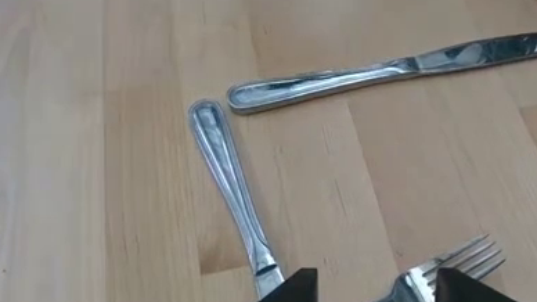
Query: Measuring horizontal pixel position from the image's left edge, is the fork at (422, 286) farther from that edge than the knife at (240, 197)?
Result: yes
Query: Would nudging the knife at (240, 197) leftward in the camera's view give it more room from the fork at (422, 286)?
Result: yes
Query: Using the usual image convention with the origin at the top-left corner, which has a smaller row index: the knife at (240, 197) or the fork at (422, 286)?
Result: the knife
